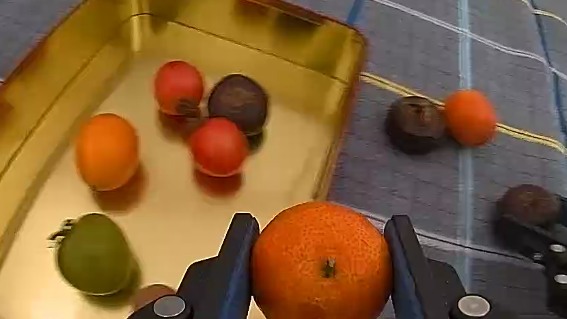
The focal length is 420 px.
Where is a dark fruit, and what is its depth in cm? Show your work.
Position in the image: (414, 119)
Opposite edges: (385, 125), (445, 125)
Apparent span = 445 − 385 = 60 px
True span ≈ 3.9 cm
Distance = focal length × true span / apparent span = 420 × 3.9 / 60 = 27.3 cm
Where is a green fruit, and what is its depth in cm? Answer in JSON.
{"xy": [95, 260], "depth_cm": 15.7}
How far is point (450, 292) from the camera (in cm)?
8.2
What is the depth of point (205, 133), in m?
0.213
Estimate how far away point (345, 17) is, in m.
0.348
